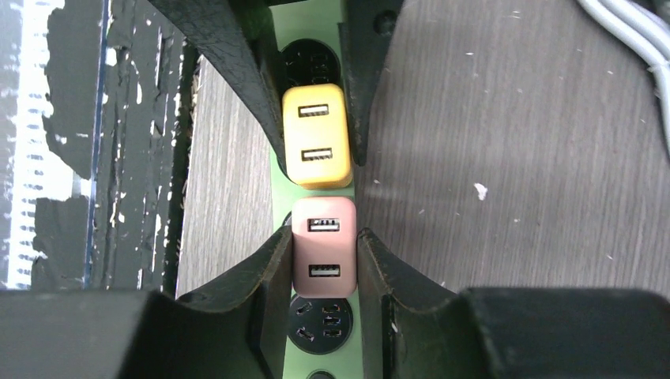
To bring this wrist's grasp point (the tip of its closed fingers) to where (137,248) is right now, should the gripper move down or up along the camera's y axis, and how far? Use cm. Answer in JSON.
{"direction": "down", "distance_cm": 2.1}

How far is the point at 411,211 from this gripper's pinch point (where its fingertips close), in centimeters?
8.3

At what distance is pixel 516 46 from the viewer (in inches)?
7.85

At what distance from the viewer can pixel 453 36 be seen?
0.671 feet

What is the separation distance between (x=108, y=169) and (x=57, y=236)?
6.4 centimetres

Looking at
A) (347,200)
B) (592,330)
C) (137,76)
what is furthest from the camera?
(137,76)

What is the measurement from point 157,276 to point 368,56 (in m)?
0.21

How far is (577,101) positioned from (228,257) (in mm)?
236

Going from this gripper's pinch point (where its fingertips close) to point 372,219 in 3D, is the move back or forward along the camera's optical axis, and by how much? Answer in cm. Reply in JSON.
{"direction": "forward", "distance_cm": 6.7}

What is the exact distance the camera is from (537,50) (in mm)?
198

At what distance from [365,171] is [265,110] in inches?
3.78

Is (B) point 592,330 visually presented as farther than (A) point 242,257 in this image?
No

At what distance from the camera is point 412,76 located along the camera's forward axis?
0.21 metres

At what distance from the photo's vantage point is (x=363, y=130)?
0.485ft

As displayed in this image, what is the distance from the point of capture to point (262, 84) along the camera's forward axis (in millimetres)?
124

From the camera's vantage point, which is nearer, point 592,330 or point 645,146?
point 592,330

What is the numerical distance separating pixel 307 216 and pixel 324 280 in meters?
0.03

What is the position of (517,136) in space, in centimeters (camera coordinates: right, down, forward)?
(11.1, -3.4, 20.2)

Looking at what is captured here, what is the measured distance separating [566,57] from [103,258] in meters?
0.33

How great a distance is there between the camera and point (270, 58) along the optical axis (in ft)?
0.42

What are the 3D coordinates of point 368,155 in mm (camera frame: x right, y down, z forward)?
(24, -24, 215)

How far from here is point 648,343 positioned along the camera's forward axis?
0.03m

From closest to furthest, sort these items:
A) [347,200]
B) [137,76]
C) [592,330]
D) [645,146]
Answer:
[592,330], [347,200], [645,146], [137,76]

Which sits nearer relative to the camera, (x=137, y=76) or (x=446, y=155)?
(x=446, y=155)

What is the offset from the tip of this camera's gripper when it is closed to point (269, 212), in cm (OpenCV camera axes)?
(-3.7, -0.6, 7.7)

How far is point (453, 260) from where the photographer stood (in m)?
0.21

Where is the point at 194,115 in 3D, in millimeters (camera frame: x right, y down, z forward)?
(-93, -53, 232)
